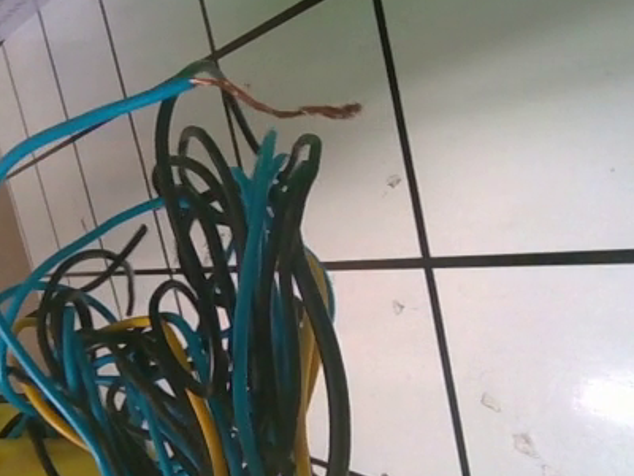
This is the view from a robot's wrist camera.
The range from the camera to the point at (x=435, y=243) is 22.0 centimetres.
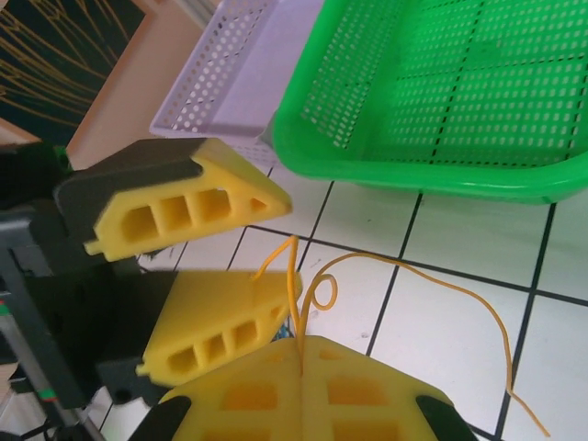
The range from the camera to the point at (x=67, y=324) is 11.5 centimetres.
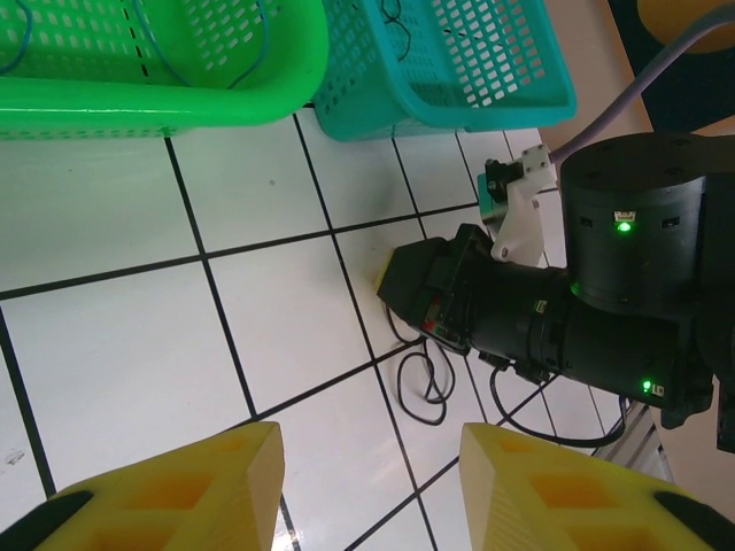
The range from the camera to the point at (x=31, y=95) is 14.5 centimetres.
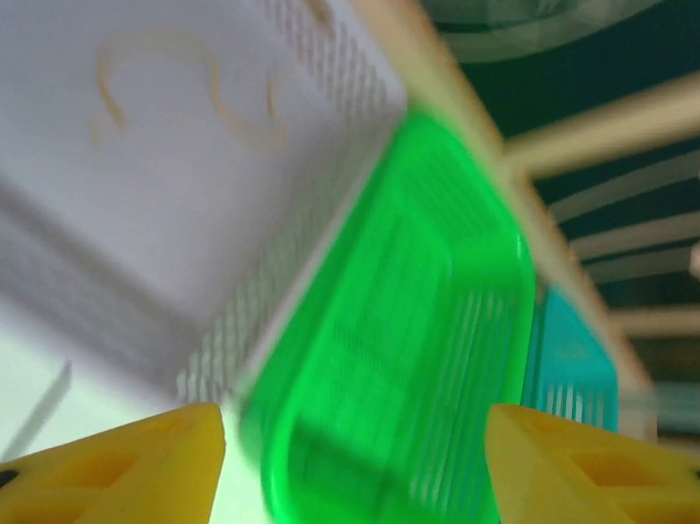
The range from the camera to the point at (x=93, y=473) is 7.2 centimetres.
